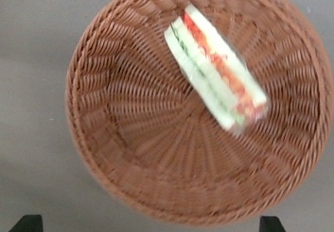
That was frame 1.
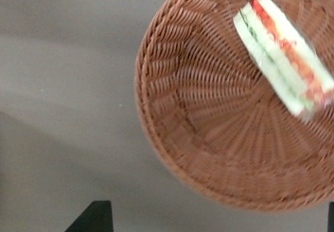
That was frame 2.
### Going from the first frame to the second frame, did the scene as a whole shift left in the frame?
No

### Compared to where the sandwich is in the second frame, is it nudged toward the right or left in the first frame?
Left

